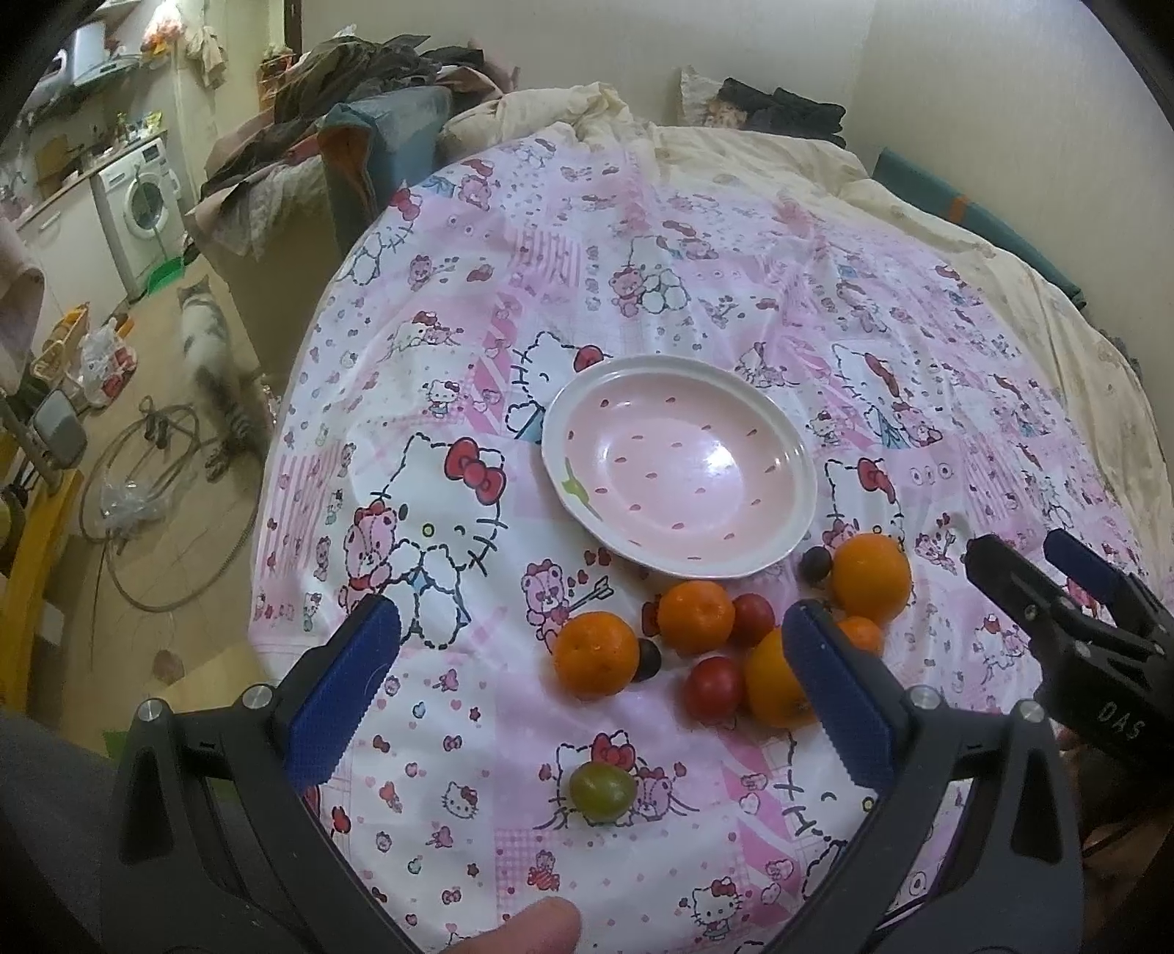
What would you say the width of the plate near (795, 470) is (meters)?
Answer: about 0.199 m
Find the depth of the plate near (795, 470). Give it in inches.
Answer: about 12.5 in
